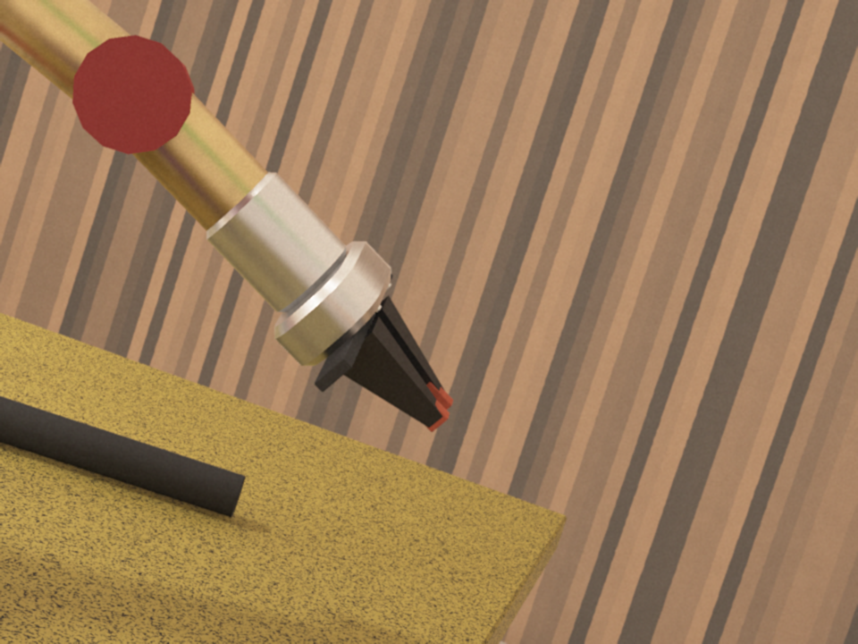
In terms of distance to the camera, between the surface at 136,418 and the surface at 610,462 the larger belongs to the surface at 610,462.
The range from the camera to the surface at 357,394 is 3.53 meters.
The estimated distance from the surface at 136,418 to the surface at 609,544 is 2.27 meters.
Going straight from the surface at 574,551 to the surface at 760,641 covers 0.40 meters.
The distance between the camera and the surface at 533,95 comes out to 3.42 meters.
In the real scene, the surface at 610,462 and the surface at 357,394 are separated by 0.57 meters, point to point.
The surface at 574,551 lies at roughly 3.35 meters from the camera.
